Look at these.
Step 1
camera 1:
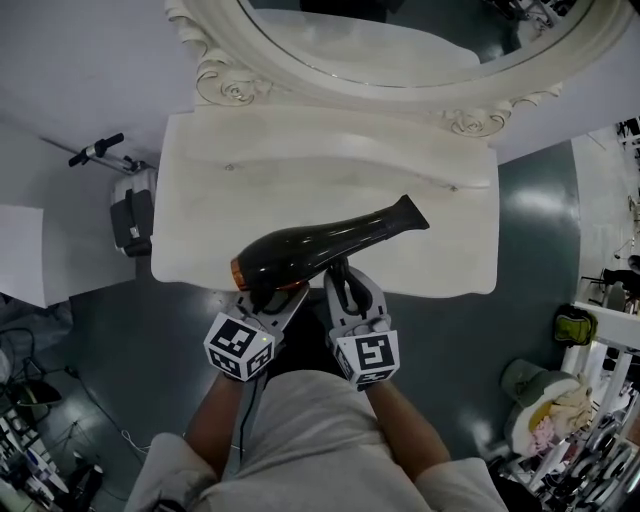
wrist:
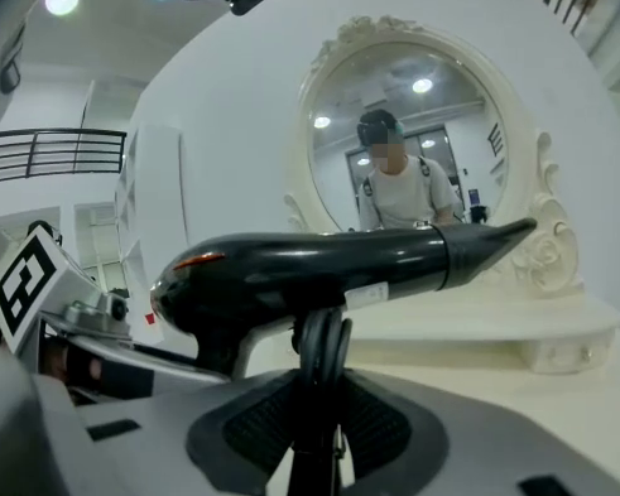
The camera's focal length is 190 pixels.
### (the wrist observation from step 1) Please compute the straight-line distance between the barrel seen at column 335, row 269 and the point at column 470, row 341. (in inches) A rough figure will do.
11 inches

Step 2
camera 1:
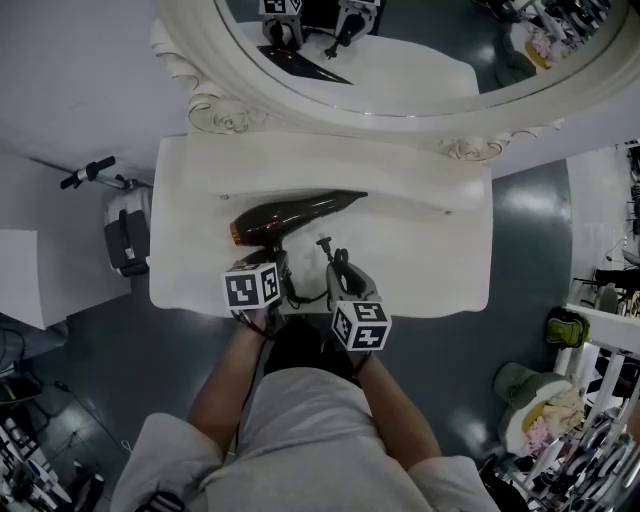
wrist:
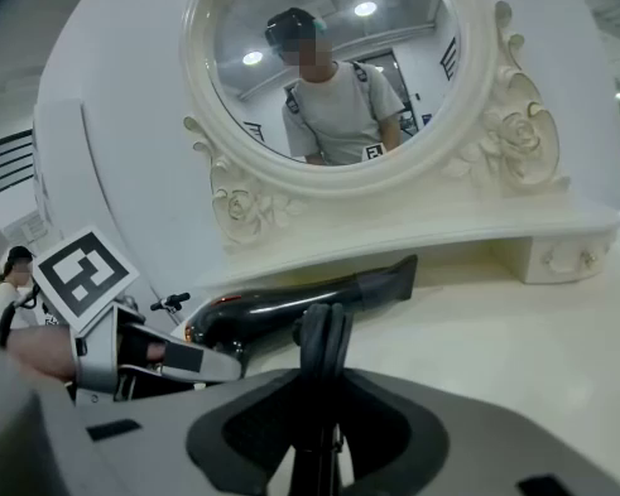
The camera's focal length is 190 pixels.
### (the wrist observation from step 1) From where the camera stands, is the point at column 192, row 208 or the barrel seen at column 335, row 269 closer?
The barrel seen at column 335, row 269

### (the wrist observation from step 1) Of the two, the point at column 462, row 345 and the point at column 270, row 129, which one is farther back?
The point at column 270, row 129

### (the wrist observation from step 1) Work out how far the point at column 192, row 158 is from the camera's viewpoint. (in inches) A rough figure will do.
35 inches

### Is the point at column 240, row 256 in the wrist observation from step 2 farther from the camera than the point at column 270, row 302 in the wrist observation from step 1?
Yes

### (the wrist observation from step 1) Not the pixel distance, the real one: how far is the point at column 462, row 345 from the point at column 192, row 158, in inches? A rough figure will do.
49 inches

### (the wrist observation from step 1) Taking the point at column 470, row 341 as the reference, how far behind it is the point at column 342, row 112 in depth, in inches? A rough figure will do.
9 inches

